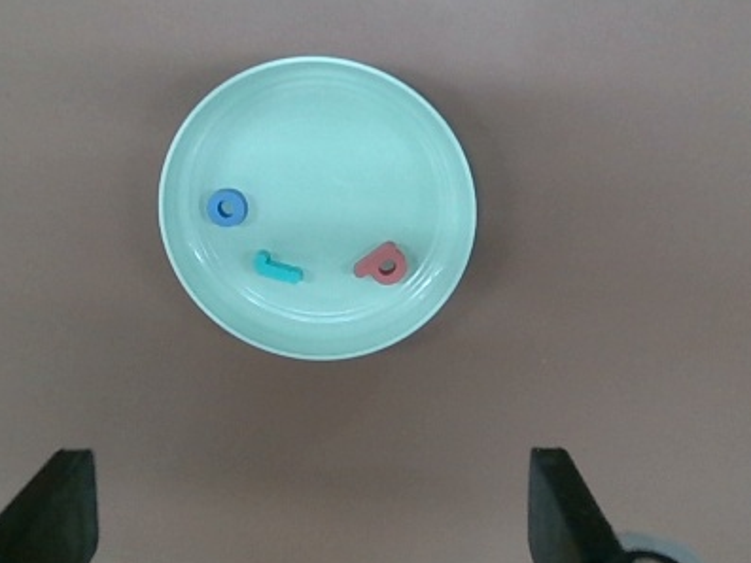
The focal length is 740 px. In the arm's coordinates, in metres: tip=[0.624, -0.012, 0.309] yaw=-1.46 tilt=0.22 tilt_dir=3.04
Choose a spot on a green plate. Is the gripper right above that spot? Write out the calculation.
Green plate: pixel (345, 165)
Spot straight below the gripper: (367, 138)
Offset right in the image ≈ -0.014 m
Offset up in the image ≈ -0.019 m
Image right, in the arm's axes = (cos(yaw), sin(yaw)) = (cos(-1.46), sin(-1.46)) = (0.111, -0.994)
Image up, in the arm's axes = (-sin(yaw), cos(yaw)) = (0.994, 0.111)
Move = offset right × image right + offset up × image up = -0.014 × (0.111, -0.994) + (-0.019) × (0.994, 0.111) = (-0.020, 0.012) m
Goal = tip + move = (0.624, -0.012) + (-0.020, 0.012) = (0.604, 0.000) m
Distance to move = √((-0.020)² + 0.012²) = 0.023 m
Lined up (within 0.02 m)? 0.023 ≥ 0.02, so no
